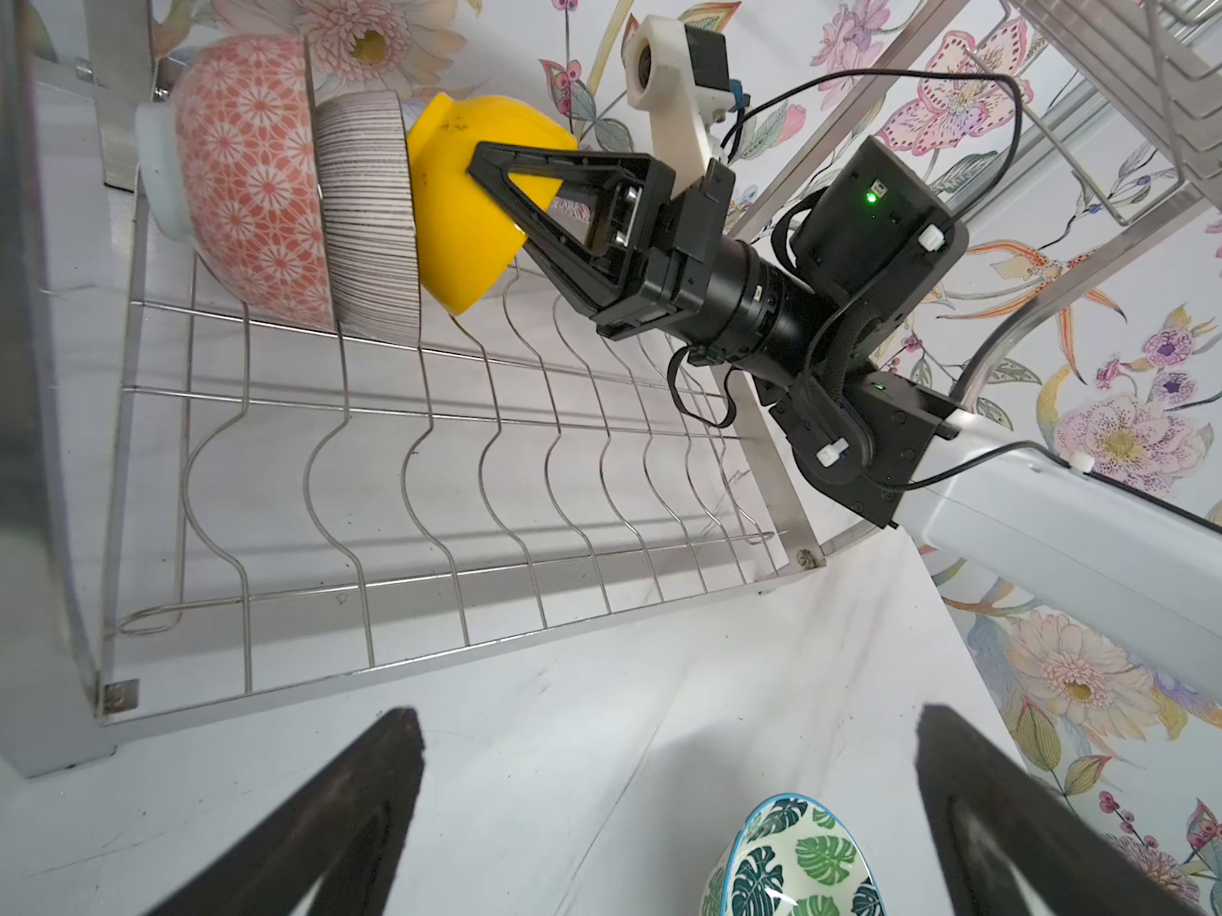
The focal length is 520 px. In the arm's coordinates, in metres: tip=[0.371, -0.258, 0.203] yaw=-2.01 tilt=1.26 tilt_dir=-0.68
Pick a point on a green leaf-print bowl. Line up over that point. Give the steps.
Green leaf-print bowl: pixel (793, 868)
Spot straight below the gripper: (393, 841)
Error right in the image: about 0.212 m
Error up in the image: about -0.001 m
Image right, in the arm's axes = (cos(yaw), sin(yaw)) = (cos(-2.01), sin(-2.01)) = (-0.425, -0.905)
Image up, in the arm's axes = (-sin(yaw), cos(yaw)) = (0.905, -0.425)
Move = error right * image right + error up * image up = 0.212 * (-0.425, -0.905) + (-0.001) * (0.905, -0.425) = (-0.091, -0.191) m
Target = tip + move = (0.371, -0.258) + (-0.091, -0.191) = (0.280, -0.449) m
Distance to move = sqrt((-0.091)^2 + (-0.191)^2) = 0.212 m
Lined up to begin with (within 0.02 m)? 0.212 >= 0.02, so no
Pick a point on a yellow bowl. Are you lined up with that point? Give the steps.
Yellow bowl: pixel (472, 240)
Spot straight below the gripper: (393, 841)
Error right in the image: about -0.065 m (measured in the arm's xy plane; from this camera angle, the point appears right of the landing spot)
Error up in the image: about 0.190 m
Image right, in the arm's axes = (cos(yaw), sin(yaw)) = (cos(-2.01), sin(-2.01)) = (-0.425, -0.905)
Image up, in the arm's axes = (-sin(yaw), cos(yaw)) = (0.905, -0.425)
Move = error right * image right + error up * image up = -0.065 * (-0.425, -0.905) + 0.190 * (0.905, -0.425) = (0.200, -0.022) m
Target = tip + move = (0.371, -0.258) + (0.200, -0.022) = (0.571, -0.280) m
Distance to move = sqrt(0.200^2 + (-0.022)^2) = 0.201 m
Lined up (within 0.02 m)? 0.201 >= 0.02, so no
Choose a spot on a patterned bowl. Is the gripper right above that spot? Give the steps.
Patterned bowl: pixel (242, 93)
Spot straight below the gripper: (393, 841)
Error right in the image: about -0.150 m
Error up in the image: about 0.186 m
Image right, in the arm's axes = (cos(yaw), sin(yaw)) = (cos(-2.01), sin(-2.01)) = (-0.425, -0.905)
Image up, in the arm's axes = (-sin(yaw), cos(yaw)) = (0.905, -0.425)
Move = error right * image right + error up * image up = -0.150 * (-0.425, -0.905) + 0.186 * (0.905, -0.425) = (0.232, 0.057) m
Target = tip + move = (0.371, -0.258) + (0.232, 0.057) = (0.603, -0.201) m
Distance to move = sqrt(0.232^2 + 0.057^2) = 0.239 m
Lined up (within 0.02 m)? 0.239 >= 0.02, so no
